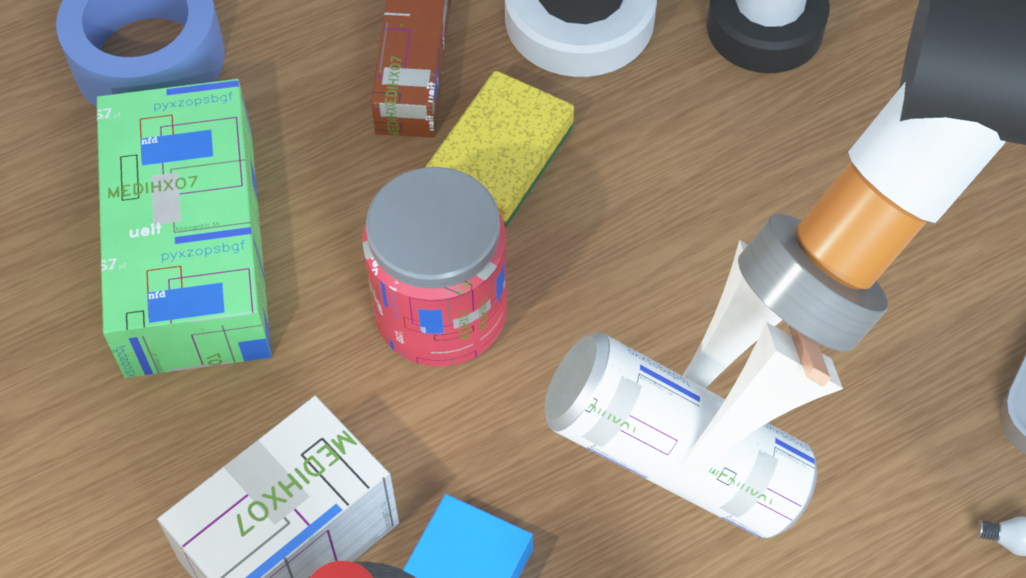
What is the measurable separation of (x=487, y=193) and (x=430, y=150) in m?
0.166

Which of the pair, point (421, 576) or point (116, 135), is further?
point (116, 135)

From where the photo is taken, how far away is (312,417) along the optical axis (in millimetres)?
934

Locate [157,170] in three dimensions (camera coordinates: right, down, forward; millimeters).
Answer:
(-235, -78, 1042)

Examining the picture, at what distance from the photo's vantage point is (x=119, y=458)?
100.7 cm

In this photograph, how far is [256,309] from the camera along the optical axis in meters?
0.989

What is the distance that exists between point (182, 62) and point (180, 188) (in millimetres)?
120

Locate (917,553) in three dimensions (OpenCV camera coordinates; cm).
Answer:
(24.9, 16.3, 97.1)

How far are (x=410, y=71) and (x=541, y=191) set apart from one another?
126 mm

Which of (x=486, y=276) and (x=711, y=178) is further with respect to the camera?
(x=711, y=178)

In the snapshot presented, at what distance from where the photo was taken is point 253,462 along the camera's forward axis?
0.919 m

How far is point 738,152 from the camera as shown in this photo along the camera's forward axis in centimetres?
112.4

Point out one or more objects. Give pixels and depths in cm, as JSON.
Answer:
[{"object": "bulb", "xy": [1005, 534], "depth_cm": 95.8}]

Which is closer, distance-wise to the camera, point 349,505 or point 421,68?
point 349,505

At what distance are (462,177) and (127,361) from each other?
0.818 ft

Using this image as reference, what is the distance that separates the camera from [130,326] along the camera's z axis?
98.3cm

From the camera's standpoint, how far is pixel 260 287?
1.031 metres

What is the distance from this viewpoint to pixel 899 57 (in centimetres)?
116.6
